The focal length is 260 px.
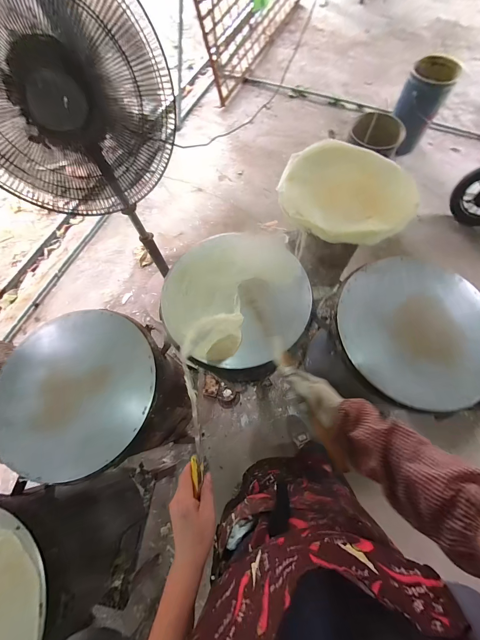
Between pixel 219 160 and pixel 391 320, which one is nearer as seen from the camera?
pixel 391 320

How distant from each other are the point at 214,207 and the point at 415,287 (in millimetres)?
1565

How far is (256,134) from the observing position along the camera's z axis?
2.235 m

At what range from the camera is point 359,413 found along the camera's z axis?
0.439 m

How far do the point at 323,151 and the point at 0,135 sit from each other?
828mm

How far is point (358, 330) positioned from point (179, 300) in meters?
0.460

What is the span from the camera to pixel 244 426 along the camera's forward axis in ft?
4.306

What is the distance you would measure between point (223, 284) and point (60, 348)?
45.6 cm

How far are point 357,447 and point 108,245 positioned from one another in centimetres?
191.9

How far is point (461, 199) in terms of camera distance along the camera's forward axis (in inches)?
66.22

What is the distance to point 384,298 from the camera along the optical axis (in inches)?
25.46

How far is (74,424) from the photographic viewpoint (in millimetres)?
611

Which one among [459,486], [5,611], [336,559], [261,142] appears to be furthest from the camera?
[261,142]

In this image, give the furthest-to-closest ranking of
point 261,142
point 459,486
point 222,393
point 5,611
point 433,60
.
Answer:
point 261,142 → point 433,60 → point 222,393 → point 5,611 → point 459,486

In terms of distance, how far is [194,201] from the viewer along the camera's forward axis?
1.904 m

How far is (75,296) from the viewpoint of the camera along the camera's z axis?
1646 millimetres

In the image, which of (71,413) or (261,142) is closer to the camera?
(71,413)

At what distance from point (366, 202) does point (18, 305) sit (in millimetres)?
2024

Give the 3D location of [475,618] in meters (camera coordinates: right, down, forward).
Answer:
(0.165, 0.209, 0.179)

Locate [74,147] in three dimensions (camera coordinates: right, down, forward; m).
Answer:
(-0.431, -0.448, 0.664)

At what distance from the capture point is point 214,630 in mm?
241

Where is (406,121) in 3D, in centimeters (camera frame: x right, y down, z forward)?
(115.6, -137.4, 177.6)
